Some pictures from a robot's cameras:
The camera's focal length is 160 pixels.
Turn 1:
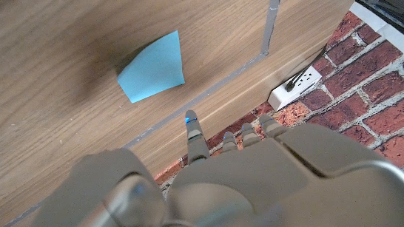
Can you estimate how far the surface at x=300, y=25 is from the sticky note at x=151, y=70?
28.5 centimeters.
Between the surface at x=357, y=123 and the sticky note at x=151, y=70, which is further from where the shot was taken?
The surface at x=357, y=123.
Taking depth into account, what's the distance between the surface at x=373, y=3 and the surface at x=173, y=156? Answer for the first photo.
219.3 centimeters.
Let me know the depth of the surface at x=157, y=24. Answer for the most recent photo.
16.1 centimeters.
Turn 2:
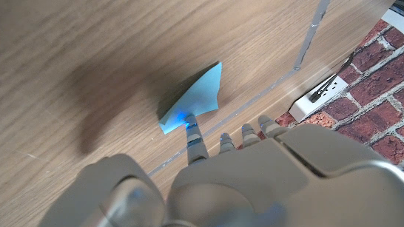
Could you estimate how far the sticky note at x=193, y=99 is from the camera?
18.2 centimeters.
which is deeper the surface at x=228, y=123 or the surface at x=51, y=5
The surface at x=228, y=123.
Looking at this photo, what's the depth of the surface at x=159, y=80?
14.0 centimeters.
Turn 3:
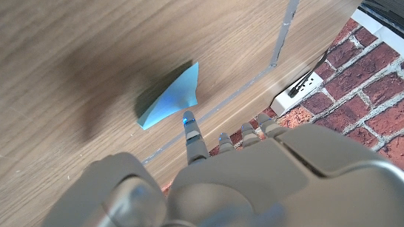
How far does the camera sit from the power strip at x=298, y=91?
47.0 centimeters.
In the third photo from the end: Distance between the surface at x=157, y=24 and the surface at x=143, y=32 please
1.5 centimeters.
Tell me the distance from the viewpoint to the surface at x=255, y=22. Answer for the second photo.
15.0 centimeters.
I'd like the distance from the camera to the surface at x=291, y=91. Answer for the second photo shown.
39.5 centimeters.
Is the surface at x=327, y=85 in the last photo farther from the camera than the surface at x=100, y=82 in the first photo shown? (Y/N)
Y.
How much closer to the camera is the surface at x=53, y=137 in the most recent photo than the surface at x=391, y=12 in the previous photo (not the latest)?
37.0 centimeters.
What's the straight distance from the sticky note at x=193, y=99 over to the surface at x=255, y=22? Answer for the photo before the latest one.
9.1 centimeters.
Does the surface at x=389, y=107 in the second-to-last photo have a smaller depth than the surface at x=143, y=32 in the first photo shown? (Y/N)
N.
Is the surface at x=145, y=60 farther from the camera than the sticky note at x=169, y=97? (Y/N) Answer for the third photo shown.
N.
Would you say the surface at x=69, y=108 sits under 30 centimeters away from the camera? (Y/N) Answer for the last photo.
Y.
